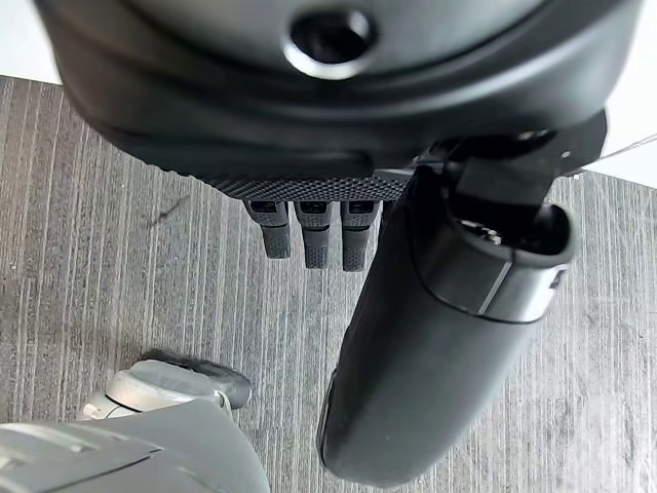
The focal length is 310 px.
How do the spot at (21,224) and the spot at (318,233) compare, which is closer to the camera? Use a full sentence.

Comparing the spot at (21,224) with the spot at (318,233), the nearer to the camera is the spot at (318,233).

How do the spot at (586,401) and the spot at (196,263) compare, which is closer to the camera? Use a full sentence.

Comparing the spot at (586,401) with the spot at (196,263), the nearer to the camera is the spot at (196,263).

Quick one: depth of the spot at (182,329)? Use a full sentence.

The spot at (182,329) is at a depth of 557 mm.

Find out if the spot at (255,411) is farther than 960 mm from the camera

No.

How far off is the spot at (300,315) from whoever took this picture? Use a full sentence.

The spot at (300,315) sits 599 mm from the camera.

